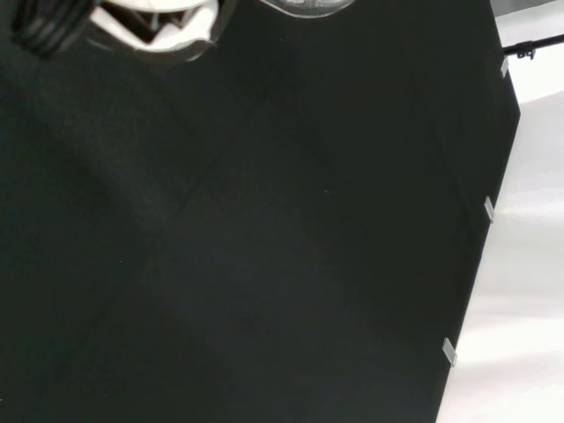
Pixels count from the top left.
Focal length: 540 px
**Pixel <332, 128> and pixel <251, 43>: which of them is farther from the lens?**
pixel <332, 128>

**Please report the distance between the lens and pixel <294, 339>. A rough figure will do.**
about 19 in

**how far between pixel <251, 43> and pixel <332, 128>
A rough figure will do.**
about 5 in

